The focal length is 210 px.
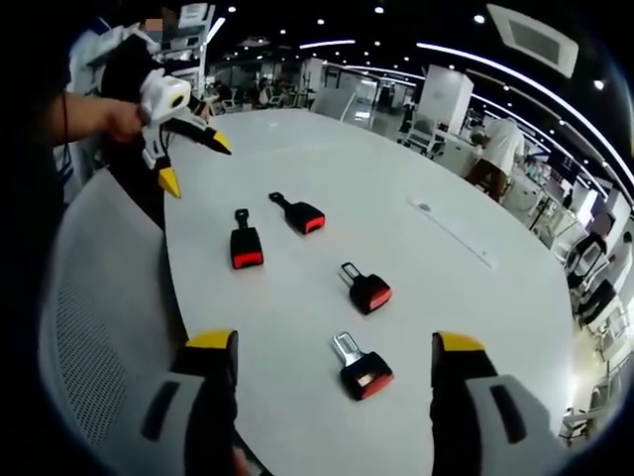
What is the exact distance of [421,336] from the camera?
25.8 cm

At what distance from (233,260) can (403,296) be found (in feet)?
0.884

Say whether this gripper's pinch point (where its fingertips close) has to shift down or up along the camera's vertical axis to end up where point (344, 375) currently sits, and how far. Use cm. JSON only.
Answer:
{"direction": "down", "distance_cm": 8.5}

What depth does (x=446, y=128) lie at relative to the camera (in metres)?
3.397

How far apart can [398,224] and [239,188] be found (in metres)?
0.389

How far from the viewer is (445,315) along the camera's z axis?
11.34 inches

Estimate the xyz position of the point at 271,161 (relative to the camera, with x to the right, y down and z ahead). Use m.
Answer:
(-0.169, -0.259, 0.621)

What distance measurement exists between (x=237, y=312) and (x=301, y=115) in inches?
61.01

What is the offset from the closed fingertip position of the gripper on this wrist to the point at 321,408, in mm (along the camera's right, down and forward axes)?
(-8, 121, 53)

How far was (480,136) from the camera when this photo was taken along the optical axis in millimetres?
2126

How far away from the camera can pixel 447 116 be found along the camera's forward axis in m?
3.589

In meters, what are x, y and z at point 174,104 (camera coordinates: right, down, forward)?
(-0.211, -0.194, 0.189)

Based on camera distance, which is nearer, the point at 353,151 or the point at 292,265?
the point at 292,265

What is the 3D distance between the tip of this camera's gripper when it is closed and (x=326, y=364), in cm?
12.6

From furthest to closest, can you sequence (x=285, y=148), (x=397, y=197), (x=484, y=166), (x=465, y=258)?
(x=484, y=166) > (x=285, y=148) > (x=397, y=197) > (x=465, y=258)

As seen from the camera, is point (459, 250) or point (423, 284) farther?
point (459, 250)

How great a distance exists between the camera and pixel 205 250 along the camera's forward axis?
320 mm

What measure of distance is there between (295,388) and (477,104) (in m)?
6.747

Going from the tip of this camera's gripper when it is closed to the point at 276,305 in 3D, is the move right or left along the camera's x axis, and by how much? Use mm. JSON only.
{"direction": "left", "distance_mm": 69}

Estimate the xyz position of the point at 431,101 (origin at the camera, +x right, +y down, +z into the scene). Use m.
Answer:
(2.605, -3.431, 3.779)

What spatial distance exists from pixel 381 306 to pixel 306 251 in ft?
0.502

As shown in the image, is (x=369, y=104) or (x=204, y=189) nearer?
(x=204, y=189)

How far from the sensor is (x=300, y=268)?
0.325 metres

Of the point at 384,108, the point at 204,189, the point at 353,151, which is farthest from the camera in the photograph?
the point at 384,108

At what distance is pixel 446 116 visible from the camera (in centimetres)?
360.8

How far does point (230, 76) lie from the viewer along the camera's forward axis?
13.118 ft

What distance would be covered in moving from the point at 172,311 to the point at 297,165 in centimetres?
53.4
